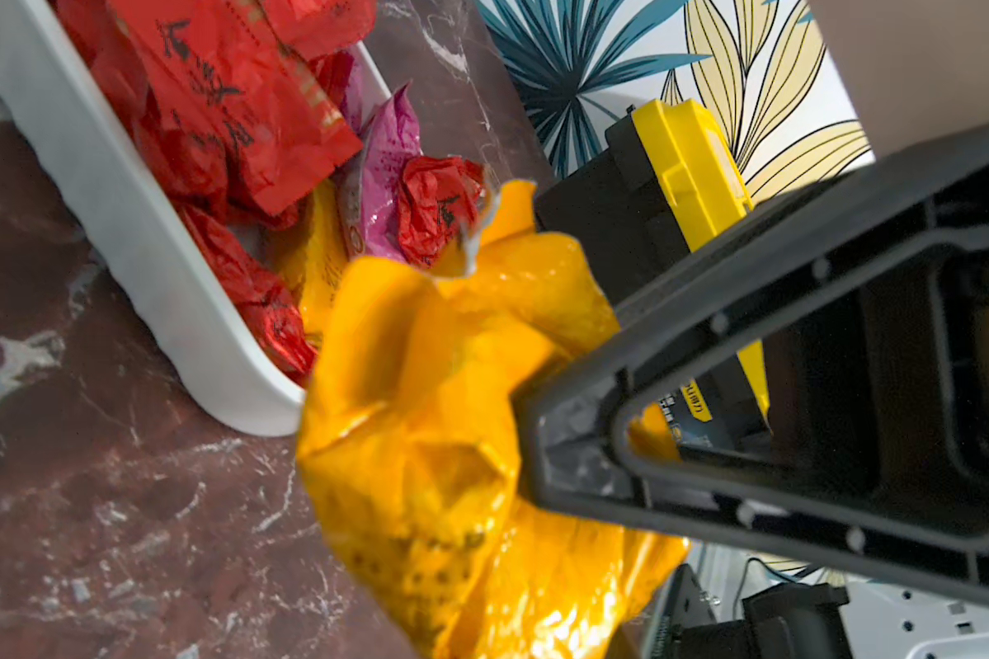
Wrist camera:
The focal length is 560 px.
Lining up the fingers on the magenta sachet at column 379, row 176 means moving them 7.4 centimeters left and 2.6 centimeters up.
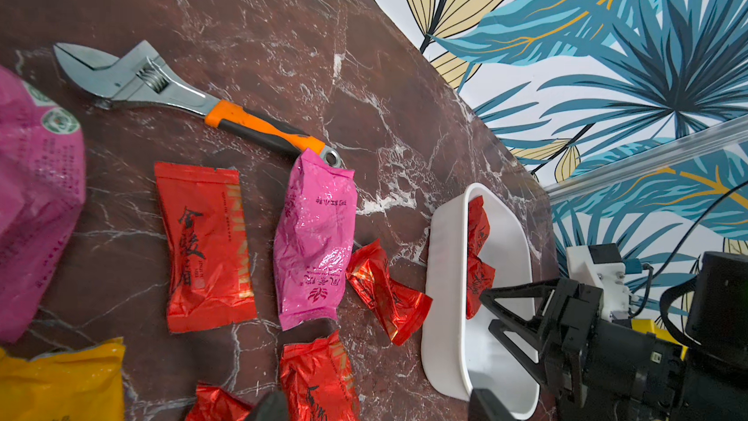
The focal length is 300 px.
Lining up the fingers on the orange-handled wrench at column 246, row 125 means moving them 10.7 centimeters left and 5.0 centimeters up.
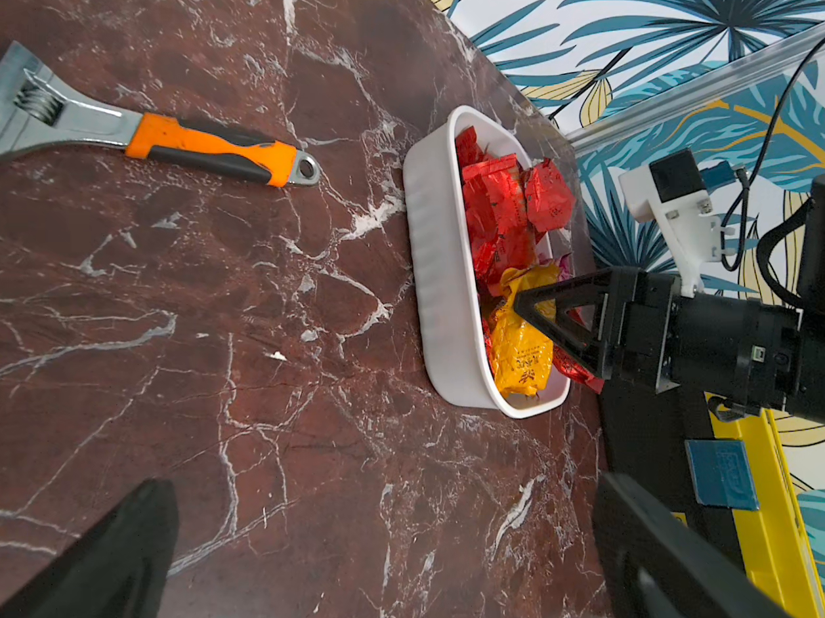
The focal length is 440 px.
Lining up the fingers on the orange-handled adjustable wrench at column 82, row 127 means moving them 14.1 centimeters left and 4.1 centimeters up.
